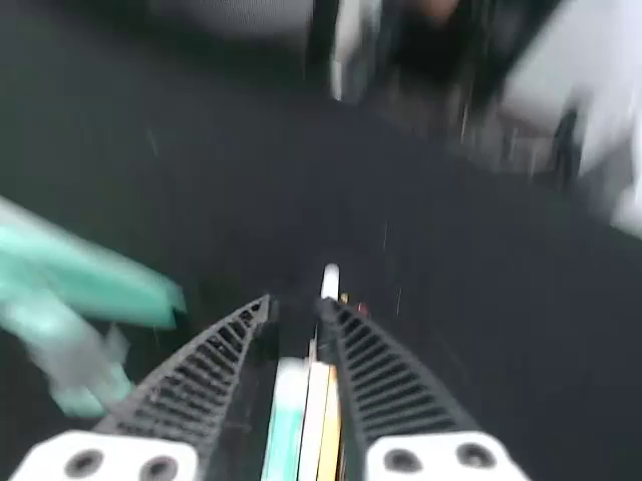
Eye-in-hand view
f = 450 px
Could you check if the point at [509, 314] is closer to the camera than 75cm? yep
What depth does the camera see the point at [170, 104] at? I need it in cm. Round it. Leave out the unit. 40
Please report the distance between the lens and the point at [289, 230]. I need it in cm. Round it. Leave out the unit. 35
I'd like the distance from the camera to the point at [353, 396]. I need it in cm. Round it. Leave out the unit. 9
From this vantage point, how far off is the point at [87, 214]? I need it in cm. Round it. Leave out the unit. 33
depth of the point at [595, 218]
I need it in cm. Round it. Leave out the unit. 42
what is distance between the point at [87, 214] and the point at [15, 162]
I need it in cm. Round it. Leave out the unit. 7
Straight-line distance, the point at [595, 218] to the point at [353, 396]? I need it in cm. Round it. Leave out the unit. 41
